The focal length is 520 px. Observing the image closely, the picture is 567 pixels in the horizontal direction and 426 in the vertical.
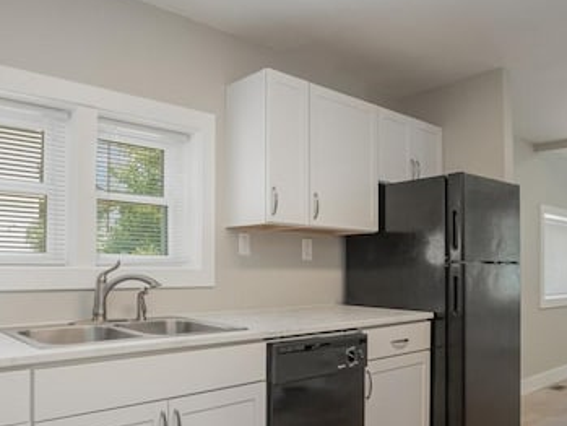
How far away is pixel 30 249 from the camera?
215cm

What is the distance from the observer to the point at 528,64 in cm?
374

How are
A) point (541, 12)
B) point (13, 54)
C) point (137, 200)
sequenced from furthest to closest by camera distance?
point (541, 12) > point (137, 200) > point (13, 54)

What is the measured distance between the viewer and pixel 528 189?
5.50m

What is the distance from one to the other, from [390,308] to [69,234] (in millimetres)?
1939

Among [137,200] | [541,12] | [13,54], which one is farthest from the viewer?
[541,12]

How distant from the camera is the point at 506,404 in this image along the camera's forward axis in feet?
10.5

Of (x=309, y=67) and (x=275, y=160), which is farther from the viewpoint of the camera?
(x=309, y=67)

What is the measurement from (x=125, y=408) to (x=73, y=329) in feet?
1.79

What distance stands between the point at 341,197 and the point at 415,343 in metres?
0.89

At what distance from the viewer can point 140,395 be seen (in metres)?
1.67

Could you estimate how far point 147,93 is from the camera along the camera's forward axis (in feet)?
8.34

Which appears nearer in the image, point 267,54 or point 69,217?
point 69,217

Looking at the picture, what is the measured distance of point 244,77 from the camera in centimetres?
300

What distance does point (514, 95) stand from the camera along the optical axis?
169 inches

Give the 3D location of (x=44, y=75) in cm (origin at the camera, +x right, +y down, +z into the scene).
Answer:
(-102, -59, 217)

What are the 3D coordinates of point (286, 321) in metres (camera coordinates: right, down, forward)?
(0.01, 0.51, 2.48)

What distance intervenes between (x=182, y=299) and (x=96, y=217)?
0.60 m

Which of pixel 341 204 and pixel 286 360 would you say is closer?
pixel 286 360

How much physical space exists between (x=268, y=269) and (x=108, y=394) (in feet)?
5.13

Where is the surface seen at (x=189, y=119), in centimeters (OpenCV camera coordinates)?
(-49, -48, 270)

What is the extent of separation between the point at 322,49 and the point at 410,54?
554mm

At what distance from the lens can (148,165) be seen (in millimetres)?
2650
